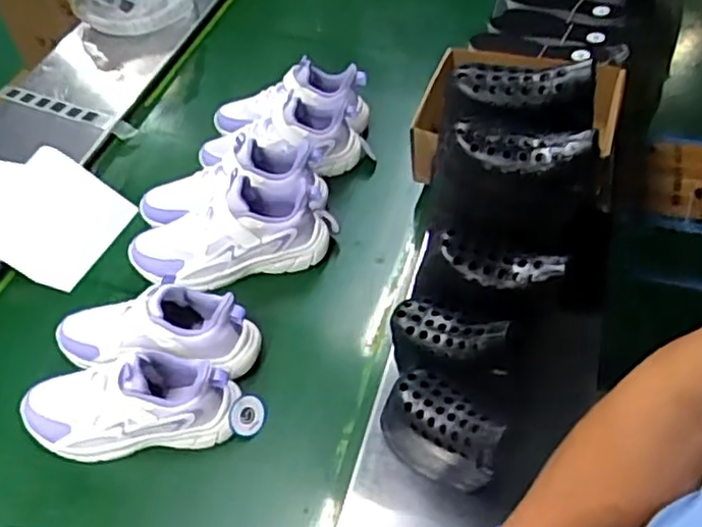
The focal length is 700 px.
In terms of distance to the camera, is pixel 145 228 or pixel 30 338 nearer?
pixel 30 338

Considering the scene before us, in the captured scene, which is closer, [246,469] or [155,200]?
[246,469]

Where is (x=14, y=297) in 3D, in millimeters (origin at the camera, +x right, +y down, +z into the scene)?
(-455, 45, 934)

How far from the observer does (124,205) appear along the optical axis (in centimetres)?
107.6

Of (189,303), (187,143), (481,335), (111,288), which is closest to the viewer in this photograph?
(481,335)

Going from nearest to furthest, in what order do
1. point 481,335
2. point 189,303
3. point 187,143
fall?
point 481,335
point 189,303
point 187,143

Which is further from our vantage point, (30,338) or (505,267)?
(30,338)

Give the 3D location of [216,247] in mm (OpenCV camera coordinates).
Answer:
(-178, -22, 916)

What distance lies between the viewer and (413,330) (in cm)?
68.6

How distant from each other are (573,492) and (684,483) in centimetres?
6.8

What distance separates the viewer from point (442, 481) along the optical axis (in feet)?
2.37

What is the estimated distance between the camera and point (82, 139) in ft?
3.84

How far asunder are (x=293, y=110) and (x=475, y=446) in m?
0.61

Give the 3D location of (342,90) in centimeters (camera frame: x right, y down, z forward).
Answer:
(-1.3, -27.4, 110.4)

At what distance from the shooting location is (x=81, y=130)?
117.2 centimetres

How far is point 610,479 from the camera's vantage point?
449 millimetres

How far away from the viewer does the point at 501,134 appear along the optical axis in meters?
0.69

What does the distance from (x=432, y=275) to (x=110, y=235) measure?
59.5 centimetres

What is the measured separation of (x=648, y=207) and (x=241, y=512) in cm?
81.4

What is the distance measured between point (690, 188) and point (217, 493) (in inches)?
36.14

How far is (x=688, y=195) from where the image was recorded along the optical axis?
1.17m

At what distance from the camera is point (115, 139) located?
3.821ft

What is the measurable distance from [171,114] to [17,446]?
2.170ft
